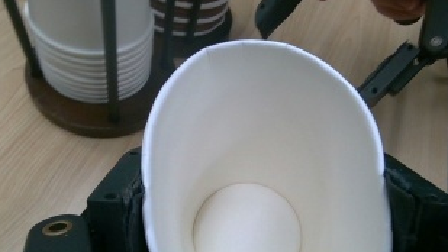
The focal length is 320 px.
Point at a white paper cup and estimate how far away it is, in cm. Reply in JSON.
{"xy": [266, 207], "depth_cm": 14.9}
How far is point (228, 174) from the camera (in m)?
0.147
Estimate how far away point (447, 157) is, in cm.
29.3
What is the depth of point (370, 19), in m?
0.380
